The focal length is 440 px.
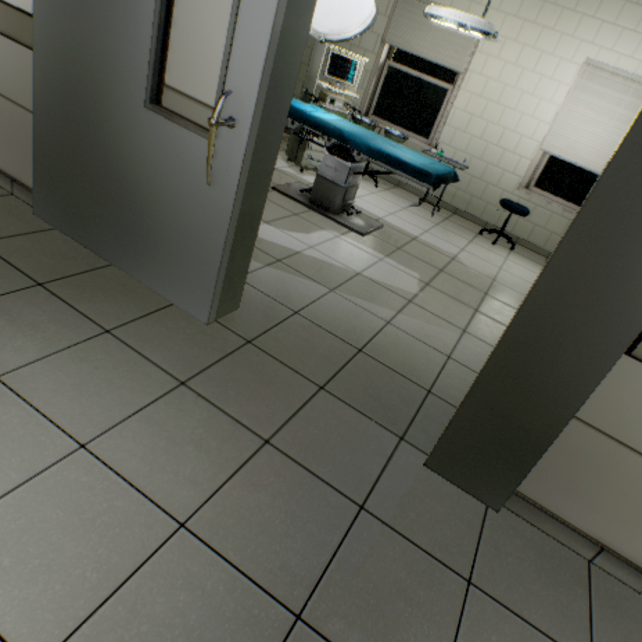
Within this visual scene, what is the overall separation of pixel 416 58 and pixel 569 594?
6656 millimetres

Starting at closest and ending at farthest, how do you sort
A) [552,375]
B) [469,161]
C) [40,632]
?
1. [40,632]
2. [552,375]
3. [469,161]

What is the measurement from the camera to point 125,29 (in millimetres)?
2145

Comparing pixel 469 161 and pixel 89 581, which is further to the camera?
pixel 469 161

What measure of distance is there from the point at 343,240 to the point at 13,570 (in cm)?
343

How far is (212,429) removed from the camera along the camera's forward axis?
2.02 metres

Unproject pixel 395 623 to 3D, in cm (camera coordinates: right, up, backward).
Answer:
(27, -104, -157)

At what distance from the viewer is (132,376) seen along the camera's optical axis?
2.14m

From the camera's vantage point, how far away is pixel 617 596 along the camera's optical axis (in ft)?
6.17

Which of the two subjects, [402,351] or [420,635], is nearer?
[420,635]

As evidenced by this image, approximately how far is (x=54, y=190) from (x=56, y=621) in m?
2.37

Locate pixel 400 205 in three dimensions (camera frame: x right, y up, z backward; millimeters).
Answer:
(1107, 1593, -5960)

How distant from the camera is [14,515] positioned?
1.54 meters

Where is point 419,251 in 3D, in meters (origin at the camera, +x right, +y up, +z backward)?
(1.08, 0.76, -4.69)

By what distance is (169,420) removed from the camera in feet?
6.56

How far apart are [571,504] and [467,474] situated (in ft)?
1.53

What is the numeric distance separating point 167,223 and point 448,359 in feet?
6.54

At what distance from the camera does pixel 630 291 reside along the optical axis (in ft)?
4.83

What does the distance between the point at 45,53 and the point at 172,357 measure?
5.85ft

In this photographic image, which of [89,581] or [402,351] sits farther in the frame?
[402,351]

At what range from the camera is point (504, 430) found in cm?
191

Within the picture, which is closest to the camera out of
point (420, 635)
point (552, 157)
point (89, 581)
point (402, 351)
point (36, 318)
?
point (89, 581)

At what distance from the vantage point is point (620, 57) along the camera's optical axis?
4.92 m
